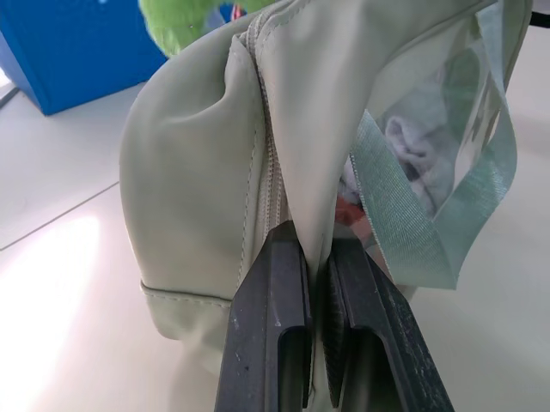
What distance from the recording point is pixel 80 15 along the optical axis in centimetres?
34.2

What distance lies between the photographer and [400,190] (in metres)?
0.10

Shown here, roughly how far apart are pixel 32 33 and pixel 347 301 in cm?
40.5

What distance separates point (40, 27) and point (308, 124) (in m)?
0.37

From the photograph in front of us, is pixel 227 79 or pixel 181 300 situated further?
pixel 181 300

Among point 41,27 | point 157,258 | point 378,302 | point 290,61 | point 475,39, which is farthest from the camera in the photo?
point 41,27

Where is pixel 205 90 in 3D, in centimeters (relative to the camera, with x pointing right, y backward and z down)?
(-2.1, -10.1, -3.5)

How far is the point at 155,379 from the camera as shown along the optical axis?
17.6 cm

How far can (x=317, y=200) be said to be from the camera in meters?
0.07

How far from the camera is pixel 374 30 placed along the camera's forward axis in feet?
0.30

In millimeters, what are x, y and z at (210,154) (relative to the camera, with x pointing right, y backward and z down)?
(-19, -98, -15)

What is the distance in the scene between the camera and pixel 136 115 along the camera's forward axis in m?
0.10

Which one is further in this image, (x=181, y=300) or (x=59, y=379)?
(x=59, y=379)

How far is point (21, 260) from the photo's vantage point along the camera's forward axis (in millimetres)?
234

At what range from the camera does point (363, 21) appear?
0.09m

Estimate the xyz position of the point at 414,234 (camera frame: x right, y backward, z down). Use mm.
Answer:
(46, -112, 9)

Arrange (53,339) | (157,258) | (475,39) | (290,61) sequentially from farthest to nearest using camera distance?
(53,339) > (475,39) > (157,258) > (290,61)

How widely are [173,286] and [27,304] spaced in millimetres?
153

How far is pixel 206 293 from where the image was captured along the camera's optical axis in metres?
0.12

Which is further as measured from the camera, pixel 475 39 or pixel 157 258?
pixel 475 39

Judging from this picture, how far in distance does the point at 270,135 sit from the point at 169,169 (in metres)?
0.03

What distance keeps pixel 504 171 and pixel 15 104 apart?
0.49 metres
